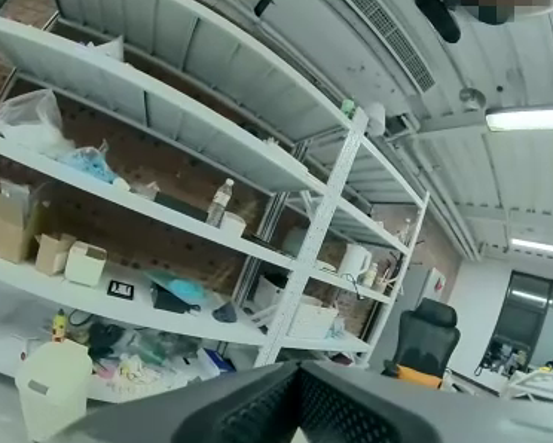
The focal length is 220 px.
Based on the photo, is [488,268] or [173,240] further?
[488,268]

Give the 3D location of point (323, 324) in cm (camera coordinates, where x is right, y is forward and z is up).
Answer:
(27.5, 122.2, -61.2)

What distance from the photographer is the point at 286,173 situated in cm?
112.5

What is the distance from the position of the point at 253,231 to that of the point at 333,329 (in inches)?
34.97

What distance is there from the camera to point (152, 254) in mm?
1311

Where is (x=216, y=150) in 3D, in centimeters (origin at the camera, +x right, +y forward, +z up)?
(-33.4, 122.2, 39.5)

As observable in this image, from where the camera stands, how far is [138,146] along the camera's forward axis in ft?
4.068

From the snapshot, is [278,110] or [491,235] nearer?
[278,110]

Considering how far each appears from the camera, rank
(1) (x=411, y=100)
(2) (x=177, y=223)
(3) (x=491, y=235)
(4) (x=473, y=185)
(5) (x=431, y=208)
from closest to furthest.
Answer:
1. (2) (x=177, y=223)
2. (1) (x=411, y=100)
3. (4) (x=473, y=185)
4. (5) (x=431, y=208)
5. (3) (x=491, y=235)

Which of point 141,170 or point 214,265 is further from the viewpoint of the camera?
point 214,265

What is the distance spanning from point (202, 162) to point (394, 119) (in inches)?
68.20

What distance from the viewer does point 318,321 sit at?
1.205 metres

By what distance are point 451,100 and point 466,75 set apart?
0.319m

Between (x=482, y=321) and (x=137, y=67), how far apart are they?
5.990 metres

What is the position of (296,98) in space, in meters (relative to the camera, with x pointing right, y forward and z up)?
(0.103, 1.169, 0.678)

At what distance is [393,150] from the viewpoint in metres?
2.094

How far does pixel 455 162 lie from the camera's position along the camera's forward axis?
2.259m

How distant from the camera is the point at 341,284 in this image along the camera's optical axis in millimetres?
1242

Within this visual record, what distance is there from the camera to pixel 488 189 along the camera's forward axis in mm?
2275

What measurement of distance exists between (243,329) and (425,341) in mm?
1333

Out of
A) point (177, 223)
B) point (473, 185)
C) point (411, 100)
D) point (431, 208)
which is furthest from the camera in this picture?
point (431, 208)

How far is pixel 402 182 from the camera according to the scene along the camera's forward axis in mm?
1447

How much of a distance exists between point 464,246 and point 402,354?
322.1 centimetres
